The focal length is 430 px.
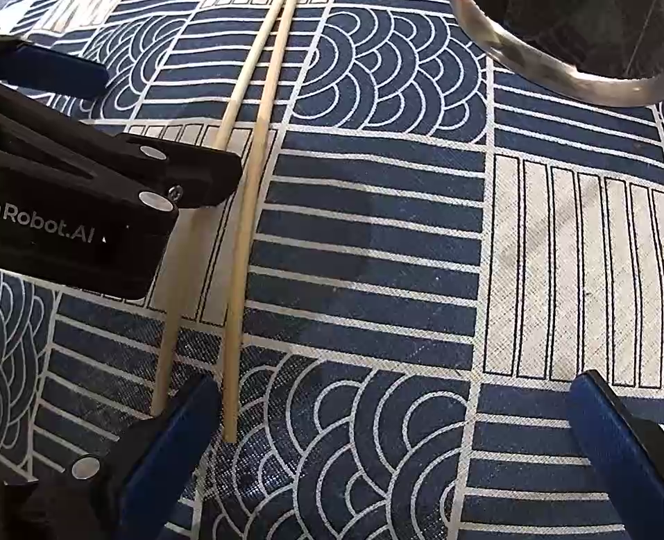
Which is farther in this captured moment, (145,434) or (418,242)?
(418,242)

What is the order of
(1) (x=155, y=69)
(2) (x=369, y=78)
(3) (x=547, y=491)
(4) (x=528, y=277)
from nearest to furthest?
(3) (x=547, y=491)
(4) (x=528, y=277)
(2) (x=369, y=78)
(1) (x=155, y=69)

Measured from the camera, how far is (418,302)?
121mm

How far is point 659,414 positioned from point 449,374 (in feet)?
0.228

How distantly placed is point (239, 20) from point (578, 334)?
0.637ft

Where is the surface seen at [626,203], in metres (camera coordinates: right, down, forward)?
(0.100, -0.023, 0.120)

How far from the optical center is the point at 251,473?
111mm

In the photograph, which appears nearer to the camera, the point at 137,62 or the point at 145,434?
the point at 145,434

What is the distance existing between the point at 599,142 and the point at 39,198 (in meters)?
0.170

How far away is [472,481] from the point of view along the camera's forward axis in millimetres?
102

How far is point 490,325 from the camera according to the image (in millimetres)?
115

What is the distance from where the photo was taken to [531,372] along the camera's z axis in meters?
0.109

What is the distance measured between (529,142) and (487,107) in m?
0.020

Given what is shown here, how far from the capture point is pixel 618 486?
0.071m

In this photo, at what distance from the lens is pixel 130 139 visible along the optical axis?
9.7 cm

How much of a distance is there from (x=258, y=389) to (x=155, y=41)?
6.92 inches

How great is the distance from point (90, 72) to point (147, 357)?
0.134m

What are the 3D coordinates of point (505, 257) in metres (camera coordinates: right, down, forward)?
(0.052, -0.004, 0.121)

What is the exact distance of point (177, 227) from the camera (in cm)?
14.1

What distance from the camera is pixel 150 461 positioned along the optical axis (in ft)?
0.250

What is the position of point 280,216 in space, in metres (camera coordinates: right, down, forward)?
(-0.017, -0.017, 0.136)

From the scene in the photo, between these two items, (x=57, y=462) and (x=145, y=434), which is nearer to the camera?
(x=145, y=434)

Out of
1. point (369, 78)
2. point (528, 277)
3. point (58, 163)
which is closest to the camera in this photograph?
point (58, 163)
